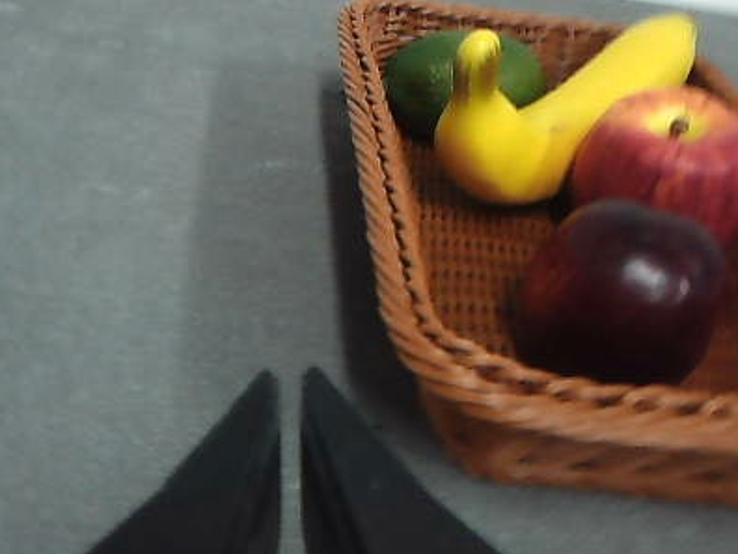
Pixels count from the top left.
Is the banana at pixel (507, 153) within 2 in of the gripper's line of approach? Reply YES or NO. -> NO
Sideways, where's the brighter red apple at pixel (669, 148) compared to the fingertips? -> 5.7 in right
Is the green fruit at pixel (416, 69) found on the right side of the jaws from the camera's view? Reply YES or NO. -> YES
How far is the banana at pixel (507, 153) beyond where the jaws currently end, along the gripper axis? -> 8.7 in
Camera distance of the brighter red apple at pixel (669, 148)? -> 12.8 in
Looking down the gripper's axis, how far ahead of the tips is the green fruit at pixel (416, 69)? -> 11.7 in
